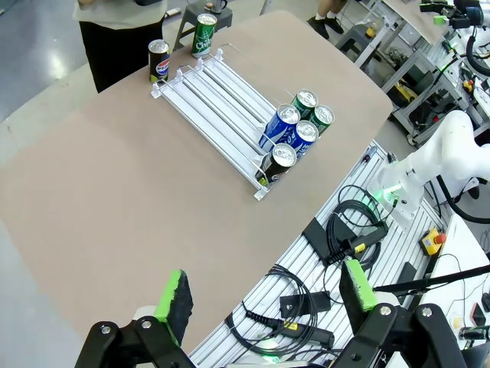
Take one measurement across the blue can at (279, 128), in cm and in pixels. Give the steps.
Real span ≈ 4.8 cm
Edges: (269, 122), (288, 134)
Apparent span = sqrt((288 - 269)^2 + (134 - 122)^2) = 22 px
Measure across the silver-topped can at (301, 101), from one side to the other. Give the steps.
Real span ≈ 4.7 cm
Edges: (295, 96), (312, 109)
Apparent span = sqrt((312 - 295)^2 + (109 - 96)^2) = 21 px
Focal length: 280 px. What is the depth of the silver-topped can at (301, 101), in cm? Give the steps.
Distance from the camera = focal length * real span / apparent span = 280 * 4.7 / 21 = 62.7 cm
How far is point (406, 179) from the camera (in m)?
0.812
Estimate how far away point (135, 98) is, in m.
0.633
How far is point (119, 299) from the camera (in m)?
0.475
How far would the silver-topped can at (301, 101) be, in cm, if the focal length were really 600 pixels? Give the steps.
Distance from the camera = focal length * real span / apparent span = 600 * 4.7 / 21 = 134.3 cm
